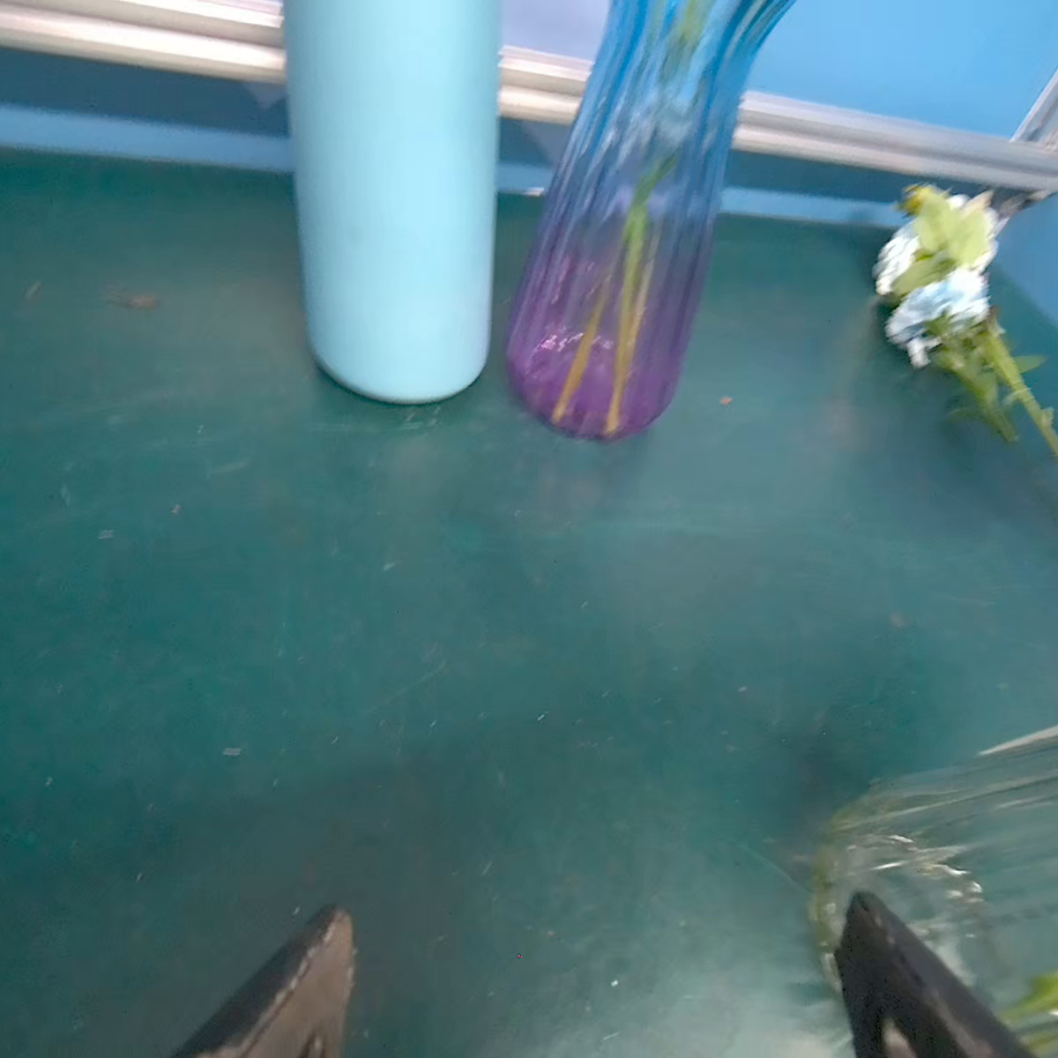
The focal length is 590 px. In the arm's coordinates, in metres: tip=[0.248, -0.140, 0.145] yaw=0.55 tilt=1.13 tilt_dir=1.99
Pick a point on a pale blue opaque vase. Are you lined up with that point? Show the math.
Pale blue opaque vase: at (391, 68)
Spot straight below the gripper: (495, 973)
Error right in the picture ≈ -0.079 m
Error up in the picture ≈ 0.243 m
Picture right, in the arm's axes = (cos(yaw), sin(yaw)) = (cos(0.55), sin(0.55)) = (0.853, 0.523)
Picture up, in the arm's axes = (-sin(yaw), cos(yaw)) = (-0.523, 0.853)
Move = error right · picture right + error up · picture up = -0.079 · (0.853, 0.523) + 0.243 · (-0.523, 0.853) = (-0.194, 0.166) m
New position = tip + move = (0.248, -0.140) + (-0.194, 0.166) = (0.054, 0.026) m
Length of the move = √((-0.194)² + 0.166²) = 0.255 m
Lined up (within 0.02 m)? 0.255 ≥ 0.02, so no
